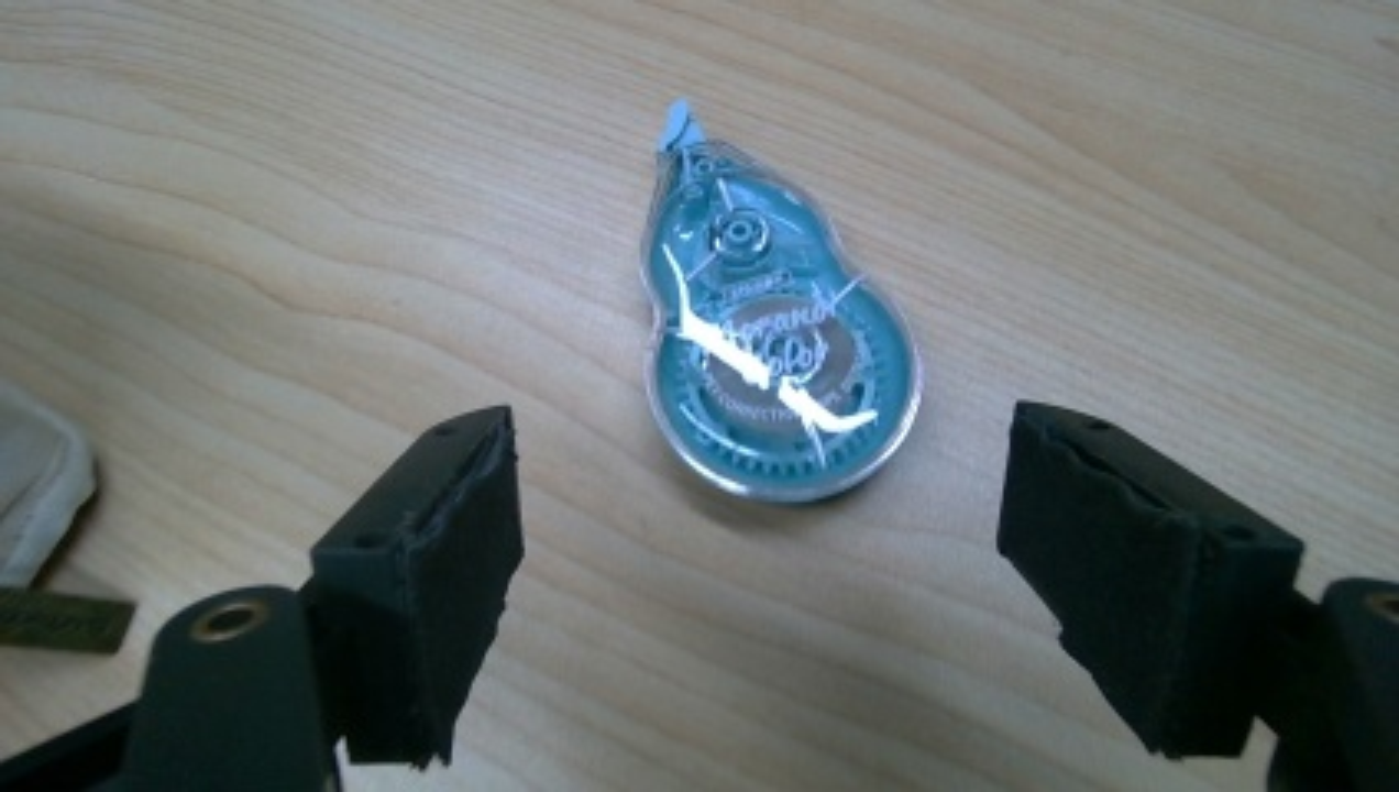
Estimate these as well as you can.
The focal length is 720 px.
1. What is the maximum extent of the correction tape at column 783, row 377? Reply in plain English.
Estimated 7.2 cm.
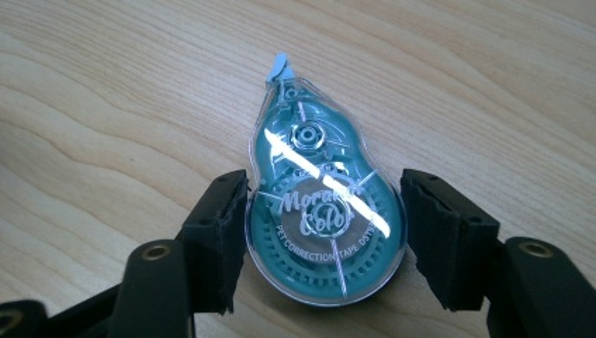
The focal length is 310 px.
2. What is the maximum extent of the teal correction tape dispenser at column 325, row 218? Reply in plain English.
Estimated 5.9 cm.
